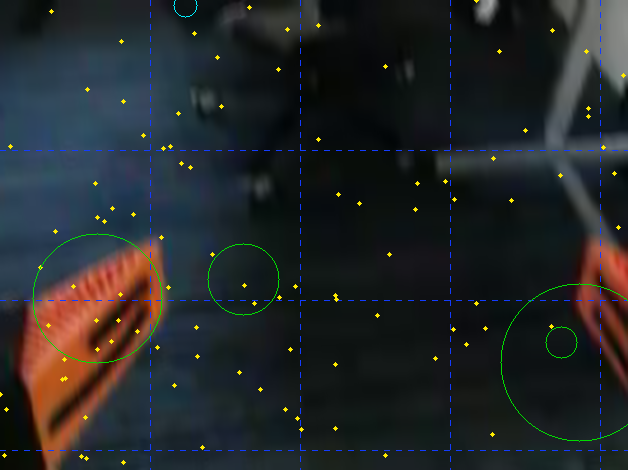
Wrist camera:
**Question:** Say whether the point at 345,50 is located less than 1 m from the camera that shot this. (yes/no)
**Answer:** no

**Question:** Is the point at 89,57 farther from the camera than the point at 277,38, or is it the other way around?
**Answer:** the point at 89,57

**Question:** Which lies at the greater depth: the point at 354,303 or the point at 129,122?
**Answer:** the point at 129,122

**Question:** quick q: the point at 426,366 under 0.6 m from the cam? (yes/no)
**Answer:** no

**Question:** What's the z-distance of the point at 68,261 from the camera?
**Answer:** 1.24 m

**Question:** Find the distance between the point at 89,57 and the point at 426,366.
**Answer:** 1.37 m

